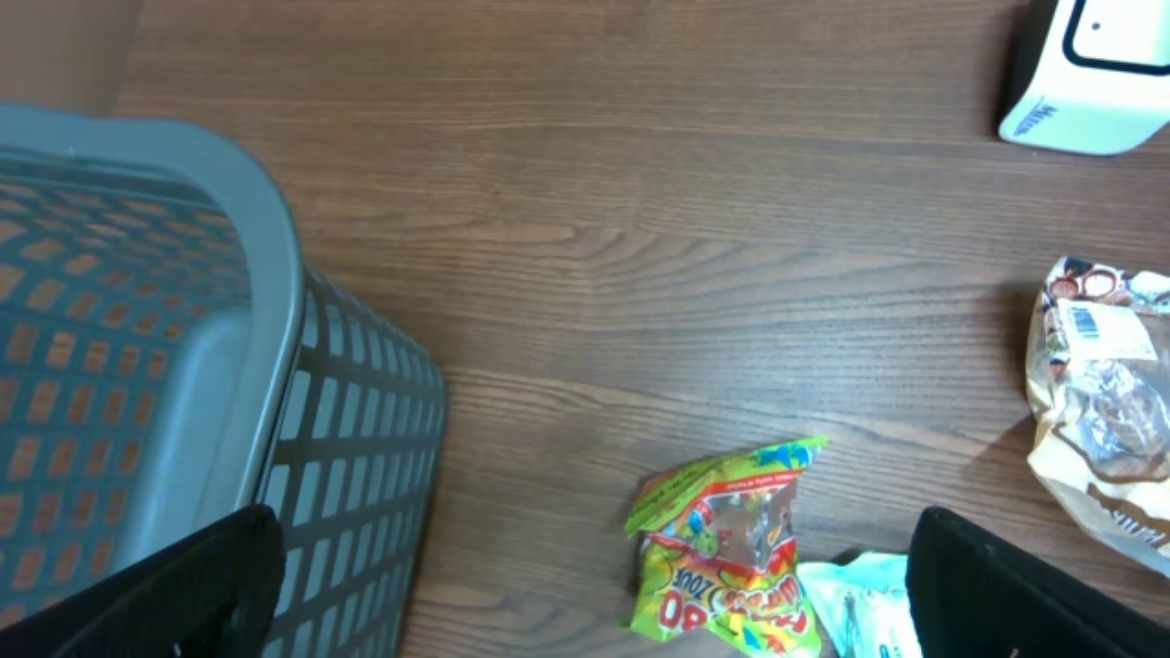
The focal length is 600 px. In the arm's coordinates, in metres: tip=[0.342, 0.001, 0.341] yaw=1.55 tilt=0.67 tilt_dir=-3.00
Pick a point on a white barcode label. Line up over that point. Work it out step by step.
White barcode label: pixel (1106, 335)
Where the gripper would land: (644, 472)
Gap right in the image ≈ 0.283 m
Gap up in the image ≈ 0.087 m
Image right, in the arm's axes = (cos(yaw), sin(yaw)) = (cos(1.55), sin(1.55)) = (0.021, 1.000)
Image up, in the arm's axes = (-sin(yaw), cos(yaw)) = (-1.000, 0.021)
Move = gap right × image right + gap up × image up = 0.283 × (0.021, 1.000) + 0.087 × (-1.000, 0.021) = (-0.081, 0.285) m
New position = tip + move = (0.342, 0.001) + (-0.081, 0.285) = (0.261, 0.286) m
Length of the move = √((-0.081)² + 0.285²) = 0.296 m
Lined up to begin with (within 0.02 m)? 0.296 ≥ 0.02, so no
